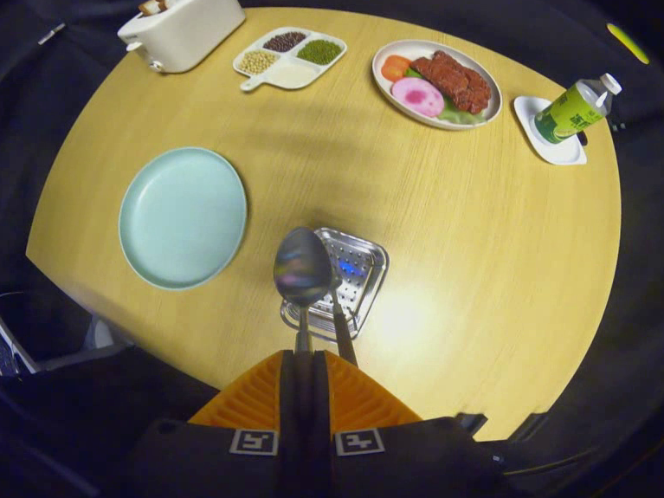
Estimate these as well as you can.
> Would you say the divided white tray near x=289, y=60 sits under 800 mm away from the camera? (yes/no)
yes
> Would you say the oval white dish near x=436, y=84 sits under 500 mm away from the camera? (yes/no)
yes
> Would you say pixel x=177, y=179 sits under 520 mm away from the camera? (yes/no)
yes
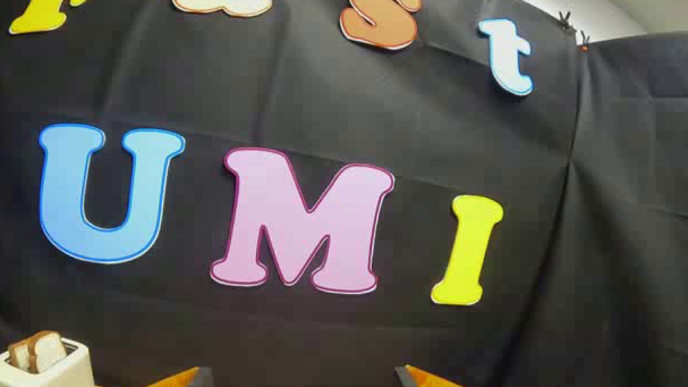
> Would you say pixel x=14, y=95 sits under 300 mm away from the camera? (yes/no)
no
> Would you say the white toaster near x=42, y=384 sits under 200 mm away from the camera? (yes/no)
no
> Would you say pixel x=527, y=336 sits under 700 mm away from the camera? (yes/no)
no
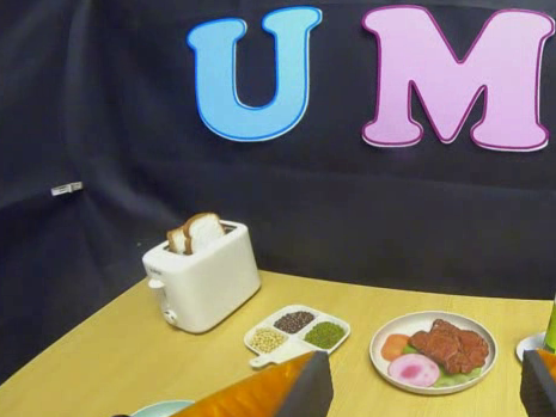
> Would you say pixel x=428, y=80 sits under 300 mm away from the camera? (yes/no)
no
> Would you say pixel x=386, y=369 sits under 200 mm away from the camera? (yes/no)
no
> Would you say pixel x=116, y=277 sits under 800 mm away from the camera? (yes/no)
no
